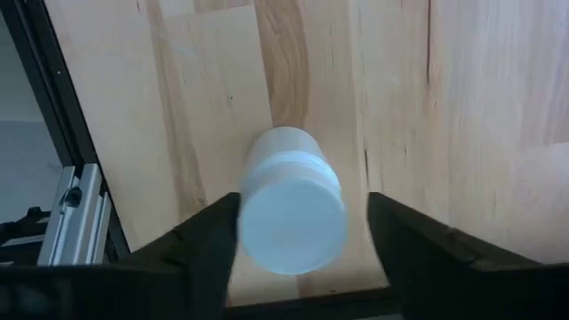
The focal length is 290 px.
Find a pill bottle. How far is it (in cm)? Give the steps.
Position in the image: (292, 212)
Opposite edges: (241, 200), (342, 200)
Span in pixels = 342 - 241 = 101 px
Actual span ≈ 3.3 cm
Depth = focal length * actual span / span in pixels = 290 * 3.3 / 101 = 9.5 cm
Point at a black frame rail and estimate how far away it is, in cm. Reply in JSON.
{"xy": [67, 117], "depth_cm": 14.9}
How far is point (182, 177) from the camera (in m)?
0.16
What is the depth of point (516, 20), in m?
0.14
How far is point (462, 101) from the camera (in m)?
0.15
